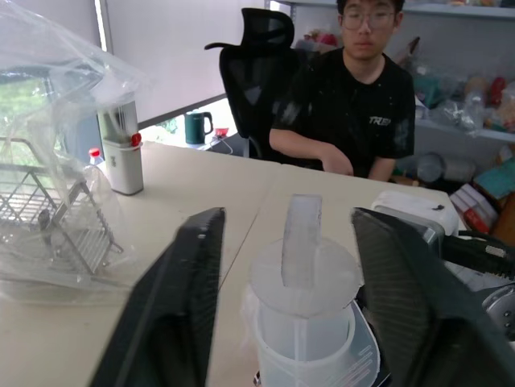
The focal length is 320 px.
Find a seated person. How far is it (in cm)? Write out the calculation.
Pixel: (354, 106)
Endpoints: (287, 90), (414, 90)
Size in pixels = 414 − 287 = 127 px
Real size ≈ 37.9 cm
Depth = focal length × real size / size in pixels = 320 × 37.9 / 127 = 95.5 cm
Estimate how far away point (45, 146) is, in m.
0.325
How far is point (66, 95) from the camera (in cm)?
31.2
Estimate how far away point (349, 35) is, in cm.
87.9
